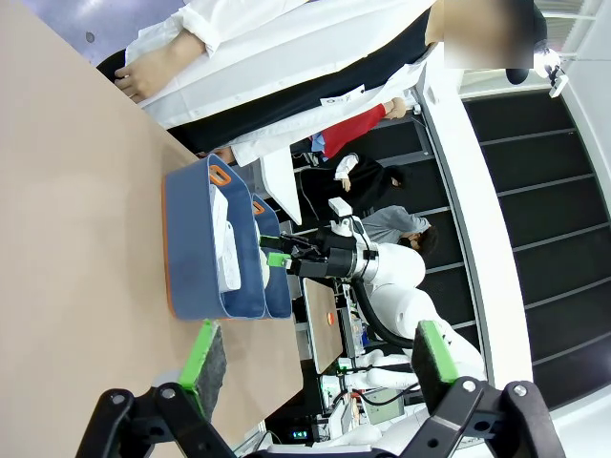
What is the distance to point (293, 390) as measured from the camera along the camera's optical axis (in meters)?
0.982

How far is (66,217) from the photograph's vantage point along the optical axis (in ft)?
1.080

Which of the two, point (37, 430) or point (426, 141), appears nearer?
point (37, 430)

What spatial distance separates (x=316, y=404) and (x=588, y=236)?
3854mm

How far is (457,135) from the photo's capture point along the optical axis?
386.6cm

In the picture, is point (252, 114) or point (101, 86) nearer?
point (101, 86)

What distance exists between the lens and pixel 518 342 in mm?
3225

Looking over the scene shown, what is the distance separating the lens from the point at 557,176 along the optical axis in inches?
138.56

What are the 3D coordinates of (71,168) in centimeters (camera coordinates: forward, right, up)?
(34.7, -28.3, 8.0)

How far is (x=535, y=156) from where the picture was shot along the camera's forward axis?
364.1 cm

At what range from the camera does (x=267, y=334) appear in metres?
0.890

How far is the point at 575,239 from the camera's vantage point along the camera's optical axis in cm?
333.0

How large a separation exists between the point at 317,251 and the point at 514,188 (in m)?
3.941

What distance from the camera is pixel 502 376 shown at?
317.8cm

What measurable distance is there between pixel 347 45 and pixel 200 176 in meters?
0.350

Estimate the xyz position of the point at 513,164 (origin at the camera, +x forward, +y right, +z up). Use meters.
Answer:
(3.683, 2.563, 0.859)

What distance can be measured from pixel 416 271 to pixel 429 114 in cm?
388.2

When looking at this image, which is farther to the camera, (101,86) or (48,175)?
(101,86)

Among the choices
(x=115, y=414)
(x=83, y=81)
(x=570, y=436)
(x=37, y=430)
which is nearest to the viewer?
(x=115, y=414)

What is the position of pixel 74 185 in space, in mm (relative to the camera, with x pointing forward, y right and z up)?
(351, -278, 59)

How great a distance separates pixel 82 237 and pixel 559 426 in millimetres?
4810

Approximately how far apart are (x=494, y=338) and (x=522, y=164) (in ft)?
7.001

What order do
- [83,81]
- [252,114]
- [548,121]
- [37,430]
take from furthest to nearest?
[548,121], [252,114], [83,81], [37,430]
